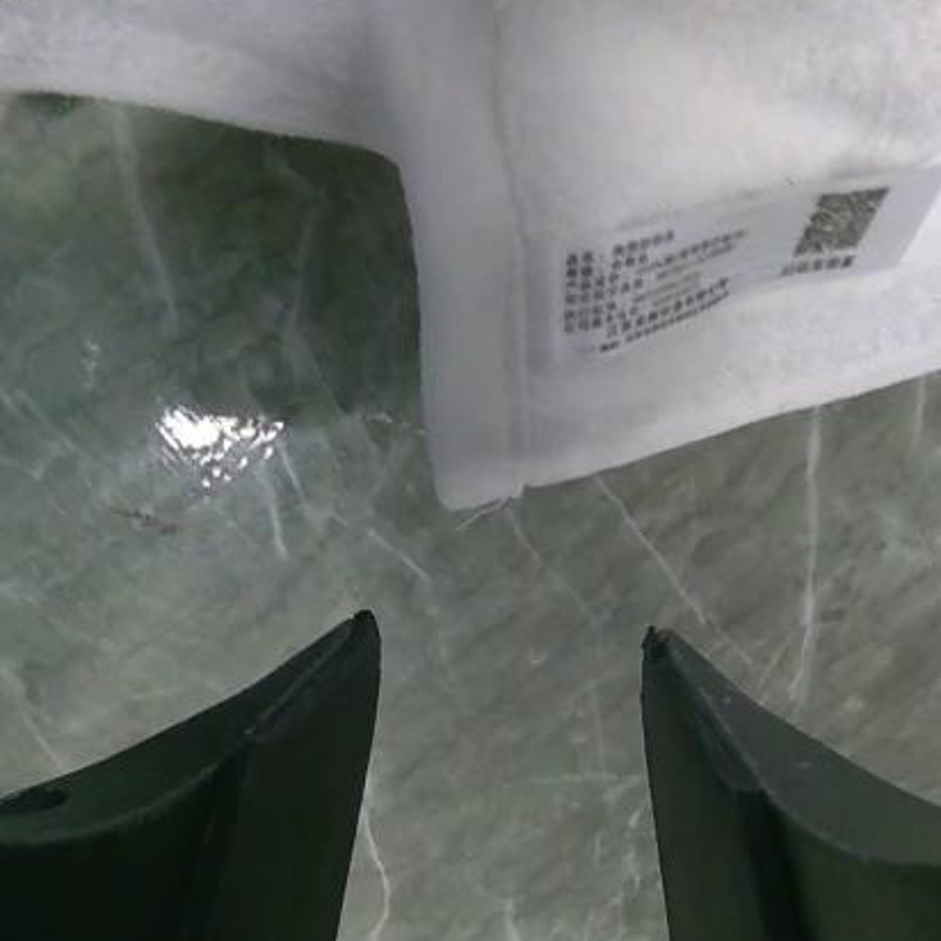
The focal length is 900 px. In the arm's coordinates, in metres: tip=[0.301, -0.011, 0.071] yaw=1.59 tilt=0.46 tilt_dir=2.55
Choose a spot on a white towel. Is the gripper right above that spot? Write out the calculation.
White towel: at (551, 119)
Going straight down, the gripper lands at: (452, 500)
Offset right in the image ≈ 0.011 m
Offset up in the image ≈ 0.078 m
Image right, in the arm's axes = (cos(yaw), sin(yaw)) = (cos(1.59), sin(1.59)) = (-0.019, 1.000)
Image up, in the arm's axes = (-sin(yaw), cos(yaw)) = (-1.000, -0.019)
Move = offset right * image right + offset up * image up = 0.011 * (-0.019, 1.000) + 0.078 * (-1.000, -0.019) = (-0.078, 0.010) m
Target = tip + move = (0.301, -0.011) + (-0.078, 0.010) = (0.223, -0.001) m
Distance to move = sqrt((-0.078)^2 + 0.010^2) = 0.079 m
Lined up (within 0.02 m)? 0.079 >= 0.02, so no
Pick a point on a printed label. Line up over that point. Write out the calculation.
Printed label: at (617, 291)
Going straight down, the gripper lands at: (452, 500)
Offset right in the image ≈ 0.025 m
Offset up in the image ≈ 0.051 m
Image right, in the arm's axes = (cos(yaw), sin(yaw)) = (cos(1.59), sin(1.59)) = (-0.019, 1.000)
Image up, in the arm's axes = (-sin(yaw), cos(yaw)) = (-1.000, -0.019)
Move = offset right * image right + offset up * image up = 0.025 * (-0.019, 1.000) + 0.051 * (-1.000, -0.019) = (-0.051, 0.024) m
Target = tip + move = (0.301, -0.011) + (-0.051, 0.024) = (0.250, 0.013) m
Distance to move = sqrt((-0.051)^2 + 0.024^2) = 0.056 m
Lined up to begin with (within 0.02 m)? 0.056 >= 0.02, so no
